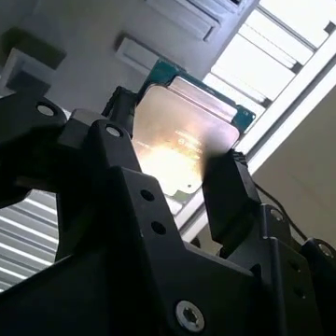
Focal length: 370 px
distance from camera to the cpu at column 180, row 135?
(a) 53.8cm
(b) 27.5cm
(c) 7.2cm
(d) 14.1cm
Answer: d
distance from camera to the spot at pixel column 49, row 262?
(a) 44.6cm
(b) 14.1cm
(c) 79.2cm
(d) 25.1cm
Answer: a
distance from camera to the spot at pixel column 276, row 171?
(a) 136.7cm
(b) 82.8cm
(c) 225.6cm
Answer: a
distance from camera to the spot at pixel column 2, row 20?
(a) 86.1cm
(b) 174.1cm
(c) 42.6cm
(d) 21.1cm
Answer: d
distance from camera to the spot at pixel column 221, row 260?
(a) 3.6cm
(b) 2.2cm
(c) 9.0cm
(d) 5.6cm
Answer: c
